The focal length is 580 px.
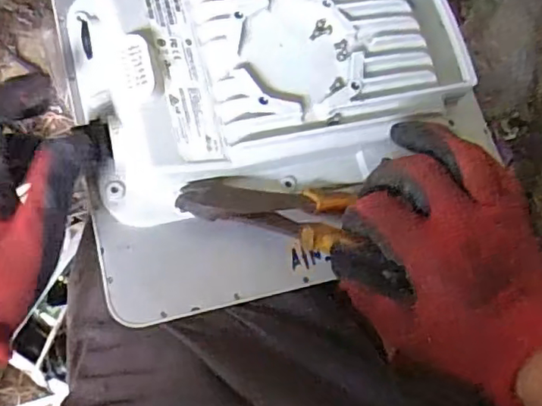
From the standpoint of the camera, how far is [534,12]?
0.492 m

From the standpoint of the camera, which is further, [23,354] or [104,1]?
[23,354]

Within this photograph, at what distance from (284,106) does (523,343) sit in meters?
0.195

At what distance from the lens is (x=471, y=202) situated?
332 millimetres

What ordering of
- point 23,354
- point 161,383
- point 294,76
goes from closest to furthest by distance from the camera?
point 161,383 → point 294,76 → point 23,354

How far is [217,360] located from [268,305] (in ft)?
0.163

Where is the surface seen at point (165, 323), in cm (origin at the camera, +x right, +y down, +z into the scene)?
(-6.7, 7.6, 36.9)

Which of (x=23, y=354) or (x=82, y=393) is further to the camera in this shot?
(x=23, y=354)

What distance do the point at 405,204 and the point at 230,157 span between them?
4.49 inches

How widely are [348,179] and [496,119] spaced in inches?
5.80

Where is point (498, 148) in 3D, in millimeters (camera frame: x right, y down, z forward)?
(178, -44, 469)

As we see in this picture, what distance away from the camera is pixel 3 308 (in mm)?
308

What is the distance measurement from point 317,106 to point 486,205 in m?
0.129

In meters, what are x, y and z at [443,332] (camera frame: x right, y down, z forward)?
(0.092, 0.069, 0.325)

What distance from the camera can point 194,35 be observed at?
0.394 metres

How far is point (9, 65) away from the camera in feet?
2.717

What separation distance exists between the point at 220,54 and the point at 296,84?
0.186ft

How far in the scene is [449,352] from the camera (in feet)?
1.063

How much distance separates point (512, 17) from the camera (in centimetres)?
50.0

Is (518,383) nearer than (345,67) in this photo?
Yes

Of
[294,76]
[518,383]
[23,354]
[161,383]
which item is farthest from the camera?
[23,354]

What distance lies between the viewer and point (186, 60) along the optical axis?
38.6cm

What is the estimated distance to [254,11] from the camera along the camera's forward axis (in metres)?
0.409
